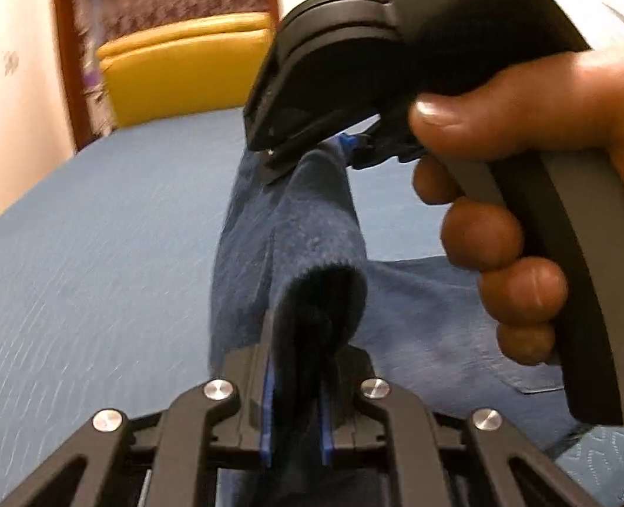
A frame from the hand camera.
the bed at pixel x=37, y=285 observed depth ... 47.9 cm
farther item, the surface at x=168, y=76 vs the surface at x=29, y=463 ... The surface at x=168, y=76
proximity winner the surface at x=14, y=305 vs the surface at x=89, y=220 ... The surface at x=14, y=305
